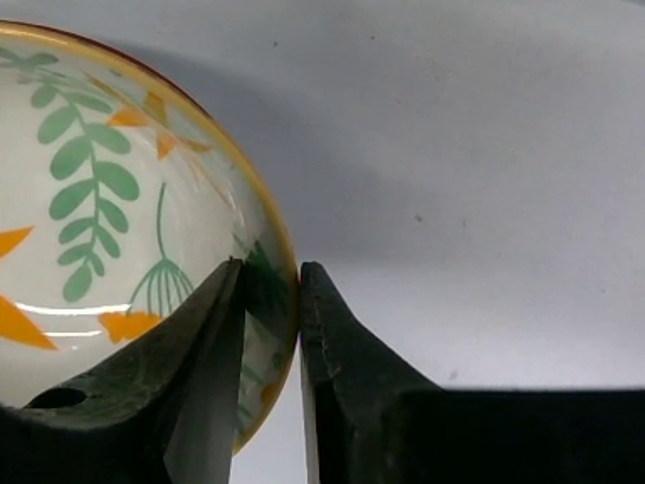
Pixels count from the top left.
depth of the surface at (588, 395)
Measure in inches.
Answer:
1.4 in.
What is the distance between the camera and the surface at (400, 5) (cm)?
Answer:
18.9 cm.
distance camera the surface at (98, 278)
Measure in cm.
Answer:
17.8 cm.
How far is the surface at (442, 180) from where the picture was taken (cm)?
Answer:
21.6 cm.
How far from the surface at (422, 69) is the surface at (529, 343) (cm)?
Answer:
11.7 cm.
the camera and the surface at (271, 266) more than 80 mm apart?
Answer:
Yes.
